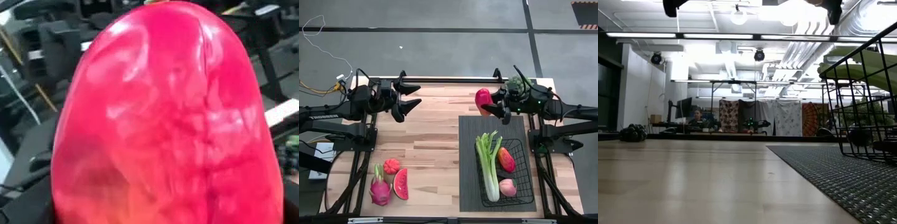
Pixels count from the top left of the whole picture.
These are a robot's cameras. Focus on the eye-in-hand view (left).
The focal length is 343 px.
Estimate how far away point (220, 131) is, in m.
0.072
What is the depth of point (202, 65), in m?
0.075
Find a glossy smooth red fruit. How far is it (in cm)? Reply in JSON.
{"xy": [167, 158], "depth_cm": 7.1}
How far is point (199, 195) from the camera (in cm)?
7.0
